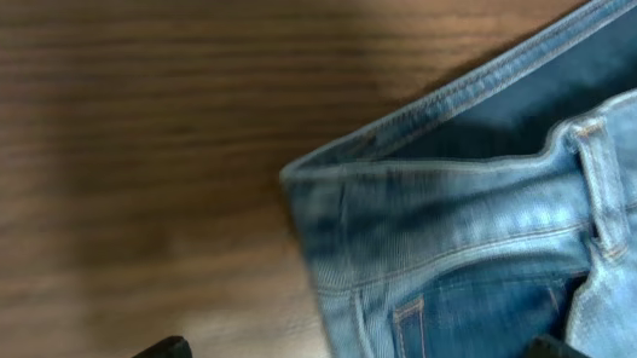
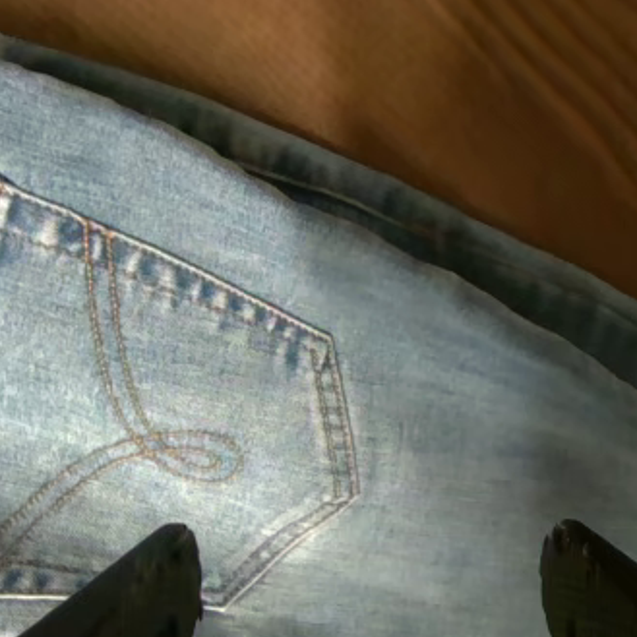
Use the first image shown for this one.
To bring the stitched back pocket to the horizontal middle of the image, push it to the left.
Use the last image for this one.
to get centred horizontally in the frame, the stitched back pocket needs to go right.
